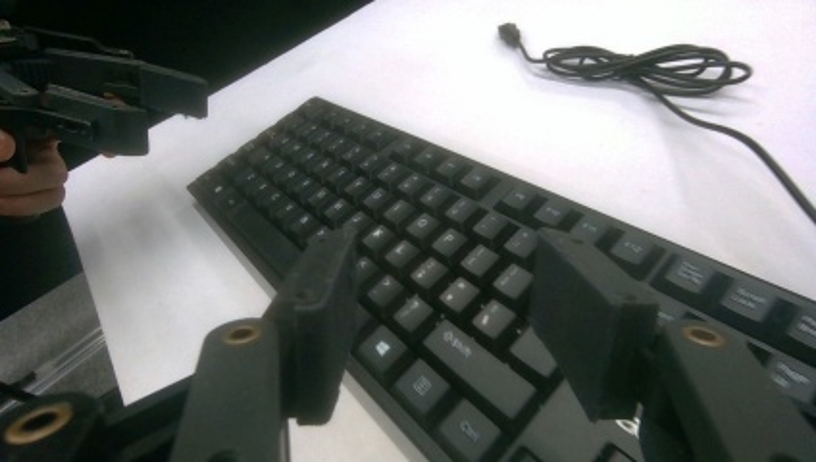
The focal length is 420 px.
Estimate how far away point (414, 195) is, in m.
0.230
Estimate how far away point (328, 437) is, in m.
0.173
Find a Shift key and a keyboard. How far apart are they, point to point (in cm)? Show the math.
Shift key: at (497, 387), depth ≈ 14.9 cm
Keyboard: at (451, 364), depth ≈ 15.9 cm
Offset across the image ≈ 1.6 cm
Depth offset = 15.9 - 14.9 = 1.0 cm
Straight-line distance = sqrt(offset across the image^2 + depth offset^2) = sqrt(1.6^2 + 1.0^2) = 1.9 cm
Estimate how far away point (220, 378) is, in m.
0.055
